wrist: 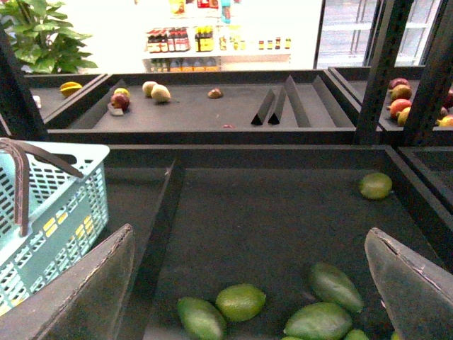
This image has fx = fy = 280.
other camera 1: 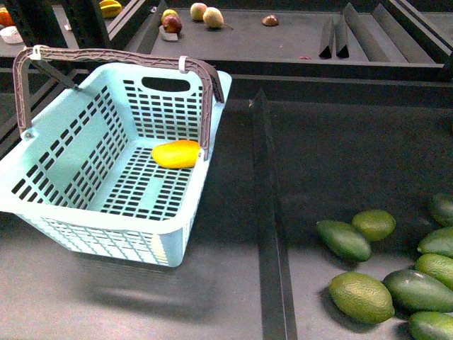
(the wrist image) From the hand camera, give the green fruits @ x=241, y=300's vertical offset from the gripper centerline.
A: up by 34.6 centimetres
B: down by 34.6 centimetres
B

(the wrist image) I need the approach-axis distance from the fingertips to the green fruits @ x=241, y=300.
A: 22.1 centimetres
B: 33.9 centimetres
A

